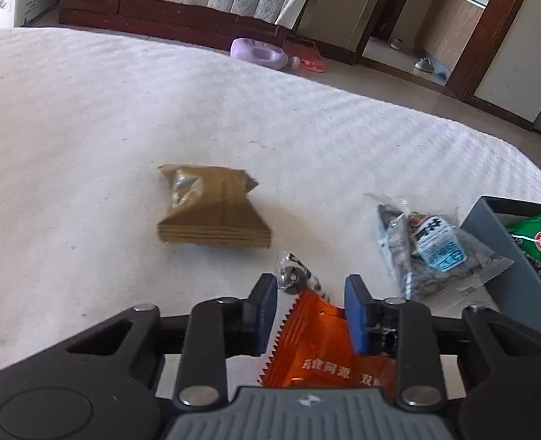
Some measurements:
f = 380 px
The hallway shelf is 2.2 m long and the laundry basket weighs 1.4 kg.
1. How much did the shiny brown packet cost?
Can't tell from the photo.
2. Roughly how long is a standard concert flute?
About 67 cm.
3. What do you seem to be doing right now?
I seem to be picking up small wrapped items from a white surface, perhaps to put them in a container.
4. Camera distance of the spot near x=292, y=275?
about 7.6 inches
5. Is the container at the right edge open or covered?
Open at the top.
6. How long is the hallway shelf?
The hallway shelf is 2.2 m long.
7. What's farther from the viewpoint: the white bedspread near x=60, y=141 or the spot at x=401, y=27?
the spot at x=401, y=27
